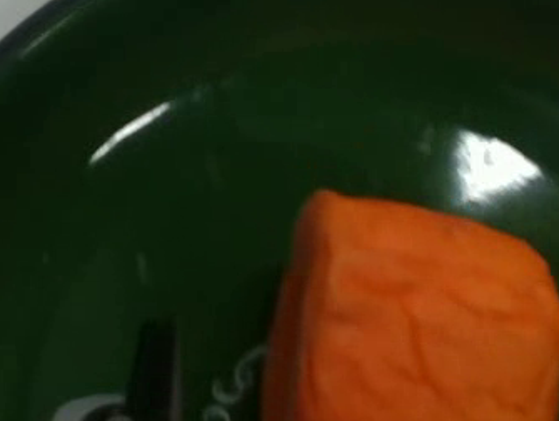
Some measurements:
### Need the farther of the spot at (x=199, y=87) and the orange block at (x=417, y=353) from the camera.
The spot at (x=199, y=87)

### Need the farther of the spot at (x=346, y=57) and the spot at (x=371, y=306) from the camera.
The spot at (x=346, y=57)

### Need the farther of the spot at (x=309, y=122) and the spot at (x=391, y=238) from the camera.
The spot at (x=309, y=122)

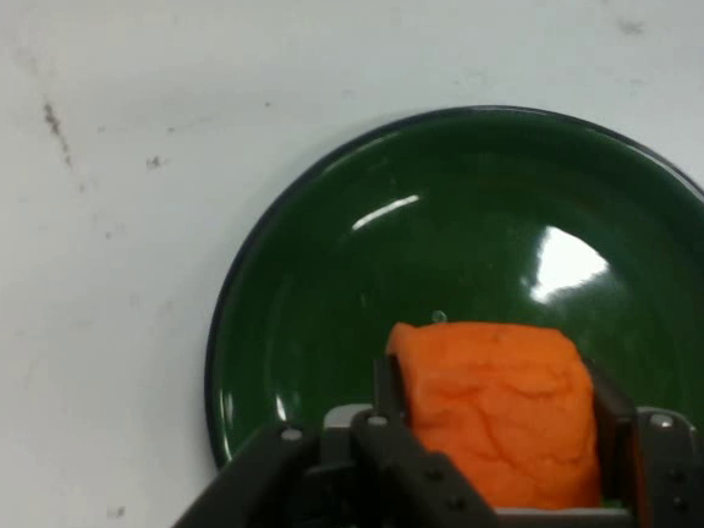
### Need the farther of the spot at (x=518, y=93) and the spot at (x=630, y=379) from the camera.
The spot at (x=518, y=93)

